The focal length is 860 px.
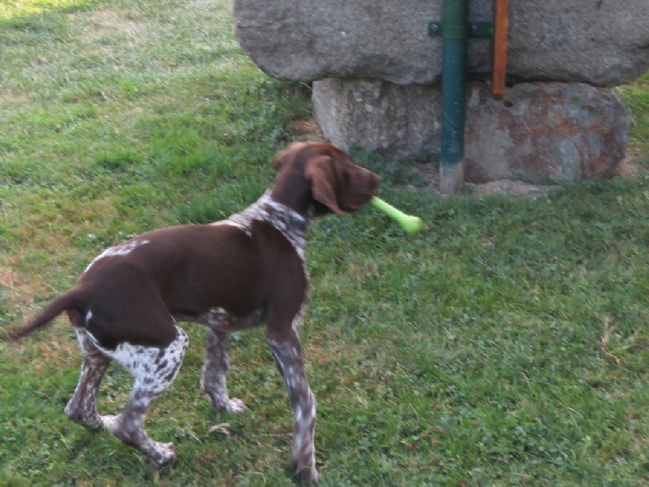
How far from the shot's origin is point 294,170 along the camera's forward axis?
13.4 feet

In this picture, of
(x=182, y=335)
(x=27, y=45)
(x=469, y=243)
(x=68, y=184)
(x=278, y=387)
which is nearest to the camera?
(x=182, y=335)

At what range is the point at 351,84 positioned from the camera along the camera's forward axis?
6.39m

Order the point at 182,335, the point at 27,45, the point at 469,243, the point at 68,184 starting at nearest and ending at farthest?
the point at 182,335 < the point at 469,243 < the point at 68,184 < the point at 27,45

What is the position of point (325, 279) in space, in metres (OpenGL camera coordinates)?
(0.01, -0.22, -5.32)

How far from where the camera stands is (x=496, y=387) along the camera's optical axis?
14.1 feet

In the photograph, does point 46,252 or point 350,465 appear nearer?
point 350,465

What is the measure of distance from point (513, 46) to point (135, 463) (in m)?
3.74

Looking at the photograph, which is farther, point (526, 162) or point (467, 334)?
point (526, 162)

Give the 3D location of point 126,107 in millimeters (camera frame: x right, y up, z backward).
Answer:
(-1834, 1262, -7996)

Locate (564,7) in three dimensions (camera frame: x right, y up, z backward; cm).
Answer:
(160, 158, -576)

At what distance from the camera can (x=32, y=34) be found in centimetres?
1019

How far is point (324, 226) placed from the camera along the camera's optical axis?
5.86 meters

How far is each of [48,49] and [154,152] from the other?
3.61 meters

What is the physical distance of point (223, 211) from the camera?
5996mm

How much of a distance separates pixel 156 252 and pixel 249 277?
44cm

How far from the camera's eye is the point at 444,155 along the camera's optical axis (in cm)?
609

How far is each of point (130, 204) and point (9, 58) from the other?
4.16m

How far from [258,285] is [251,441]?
2.64 ft

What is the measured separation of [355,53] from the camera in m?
5.92

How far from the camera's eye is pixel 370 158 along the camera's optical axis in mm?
6379

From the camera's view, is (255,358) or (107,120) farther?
(107,120)

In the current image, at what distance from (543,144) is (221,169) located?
2409 mm
